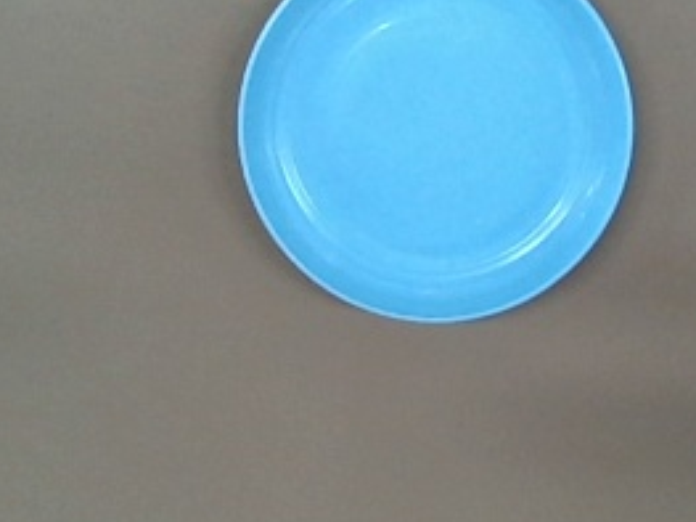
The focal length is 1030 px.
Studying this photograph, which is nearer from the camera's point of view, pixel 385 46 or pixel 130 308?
pixel 385 46

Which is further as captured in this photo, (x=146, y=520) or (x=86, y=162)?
(x=146, y=520)

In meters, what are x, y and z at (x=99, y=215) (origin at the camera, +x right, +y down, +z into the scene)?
(-0.132, -0.025, 0.561)

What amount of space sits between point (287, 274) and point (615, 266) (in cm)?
17.6

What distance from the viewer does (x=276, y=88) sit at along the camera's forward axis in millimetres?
526

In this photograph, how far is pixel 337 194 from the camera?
0.54 meters

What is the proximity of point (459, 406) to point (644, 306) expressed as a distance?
0.12 metres

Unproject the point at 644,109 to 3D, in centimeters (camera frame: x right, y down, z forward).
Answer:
(15.4, -7.8, 51.8)

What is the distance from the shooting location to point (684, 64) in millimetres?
510

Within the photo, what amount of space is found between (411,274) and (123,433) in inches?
7.41

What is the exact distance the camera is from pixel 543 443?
568 millimetres

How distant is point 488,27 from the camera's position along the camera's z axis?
0.51 m

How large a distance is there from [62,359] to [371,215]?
19.1 cm

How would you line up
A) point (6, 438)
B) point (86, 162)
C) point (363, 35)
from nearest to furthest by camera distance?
point (363, 35), point (86, 162), point (6, 438)

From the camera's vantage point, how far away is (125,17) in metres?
0.53

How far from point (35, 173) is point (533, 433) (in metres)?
0.30

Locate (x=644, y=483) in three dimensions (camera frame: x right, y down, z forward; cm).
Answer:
(16.7, 12.5, 56.8)

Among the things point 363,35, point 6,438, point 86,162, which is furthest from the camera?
point 6,438

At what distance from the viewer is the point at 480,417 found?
568mm

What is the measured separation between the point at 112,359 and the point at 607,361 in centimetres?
27.2

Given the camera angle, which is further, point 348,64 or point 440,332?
point 440,332

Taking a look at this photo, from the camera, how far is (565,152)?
0.52 m

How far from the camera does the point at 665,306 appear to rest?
21.34 inches
